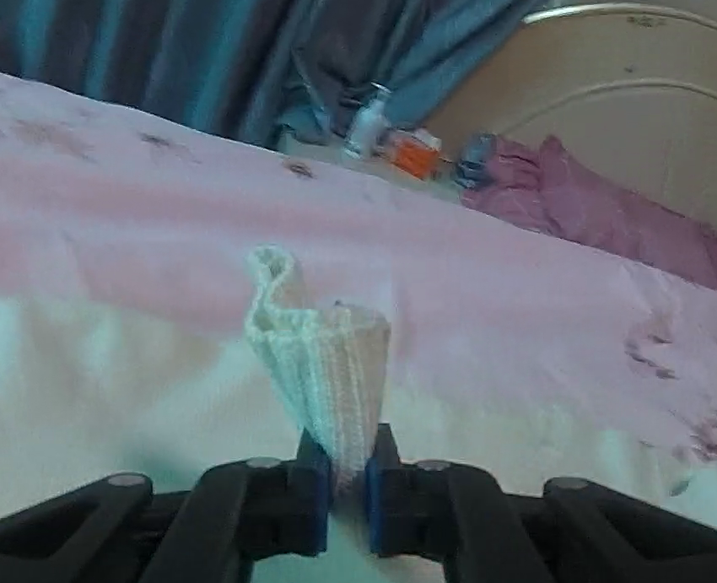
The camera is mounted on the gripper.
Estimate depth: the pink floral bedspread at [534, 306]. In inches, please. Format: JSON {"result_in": 16.9}
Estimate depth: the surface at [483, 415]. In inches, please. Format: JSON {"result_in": 12.6}
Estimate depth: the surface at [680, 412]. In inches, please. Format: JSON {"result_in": 16.2}
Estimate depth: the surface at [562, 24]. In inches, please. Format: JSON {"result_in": 56.1}
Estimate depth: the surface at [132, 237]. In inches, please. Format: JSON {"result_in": 12.2}
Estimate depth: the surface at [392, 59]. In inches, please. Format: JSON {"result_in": 56.8}
